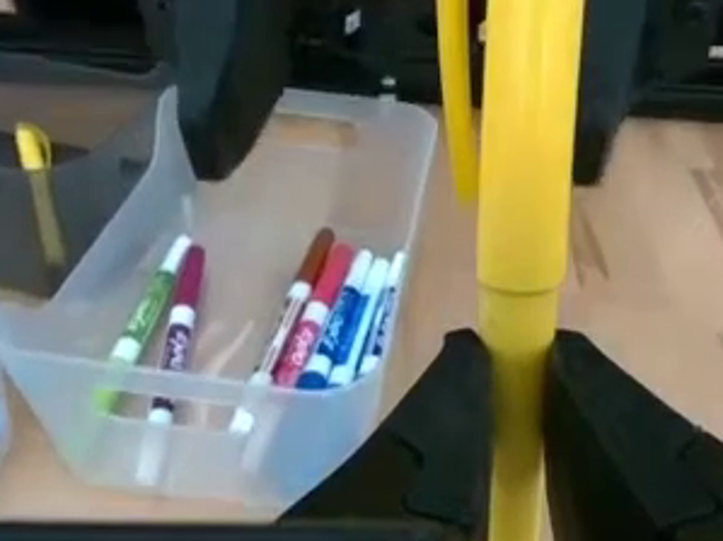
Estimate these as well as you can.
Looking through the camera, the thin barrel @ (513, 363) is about 9.7 centimeters away.
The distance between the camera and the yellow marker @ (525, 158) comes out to 8.9 centimeters.
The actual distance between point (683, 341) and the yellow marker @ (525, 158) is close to 33.0 centimeters.
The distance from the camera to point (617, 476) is 6.7 centimeters.
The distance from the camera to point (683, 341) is 38.2 centimeters.
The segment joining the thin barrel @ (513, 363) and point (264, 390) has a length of 16.8 centimeters.
